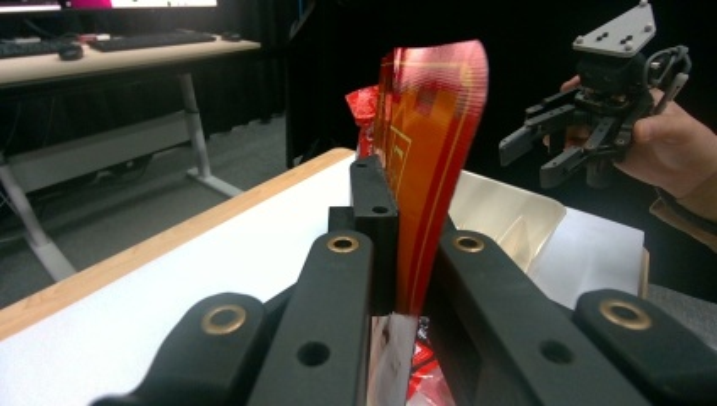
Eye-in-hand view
How far does the spot at pixel (147, 257) lie from the point of view of this shot? -> 49 cm
Relative to the spot at pixel (195, 219), how far back does the spot at pixel (320, 114) sit? -> 104 cm
For this image, determine the depth of the spot at pixel (78, 334). -> 37 cm
How much distance separates the camera from the spot at pixel (54, 175)? -> 146 cm
What's the distance to the spot at pixel (158, 95) from the camera position? -> 209 cm
